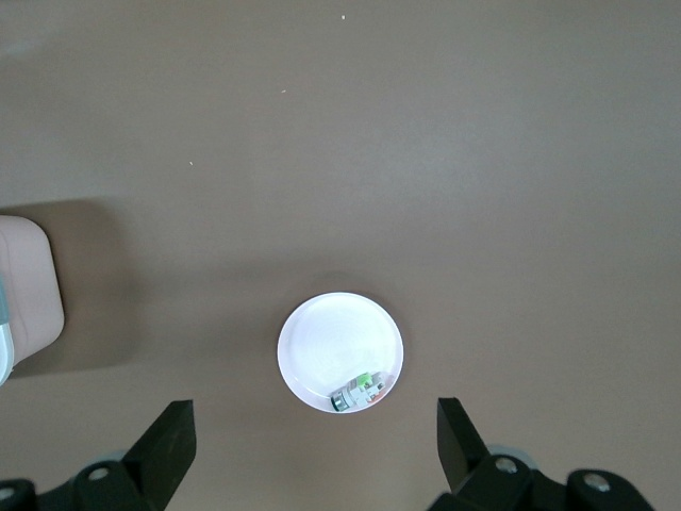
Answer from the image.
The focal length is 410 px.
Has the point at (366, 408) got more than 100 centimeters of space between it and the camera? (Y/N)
N.
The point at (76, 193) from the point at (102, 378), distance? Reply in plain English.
The segment joining the point at (76, 193) and the point at (102, 378) has a length of 28.5 centimeters.
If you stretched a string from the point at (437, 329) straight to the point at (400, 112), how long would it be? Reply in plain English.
The direct distance between the point at (437, 329) and the point at (400, 112) works out to 31.8 centimeters.
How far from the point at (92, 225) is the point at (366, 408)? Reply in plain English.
The point at (92, 225) lies at a distance from the point at (366, 408) of about 49.4 centimeters.
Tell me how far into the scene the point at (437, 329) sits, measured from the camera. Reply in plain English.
The range from the camera to the point at (437, 329) is 61.2 centimeters.
